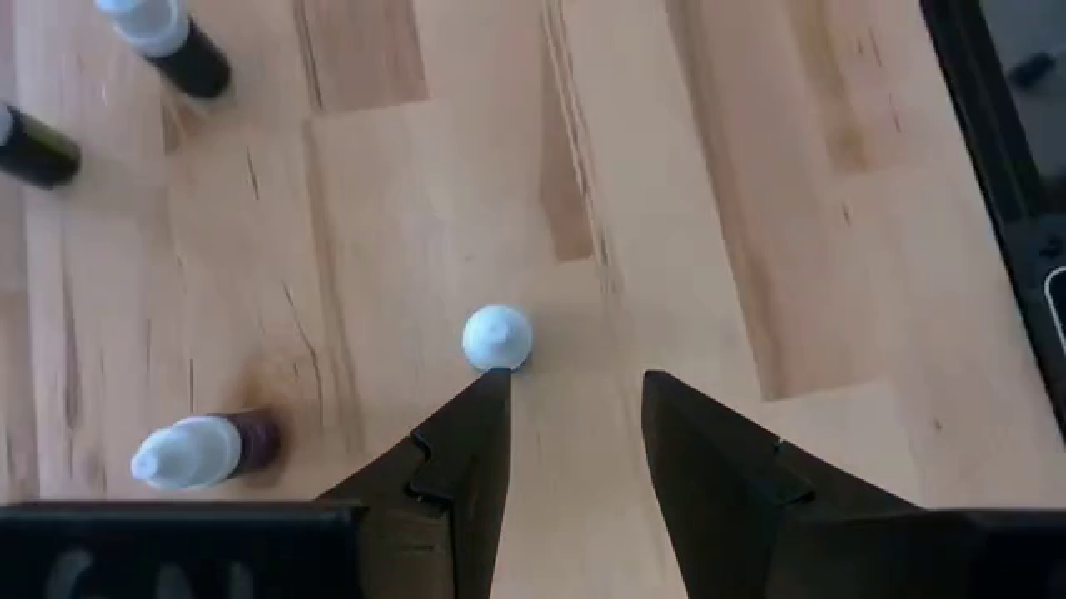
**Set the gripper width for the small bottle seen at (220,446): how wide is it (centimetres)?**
1.7 centimetres wide.

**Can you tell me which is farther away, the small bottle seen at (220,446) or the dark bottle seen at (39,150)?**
The dark bottle, it's more distant.

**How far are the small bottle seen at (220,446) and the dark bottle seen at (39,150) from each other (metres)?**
About 0.111 metres.

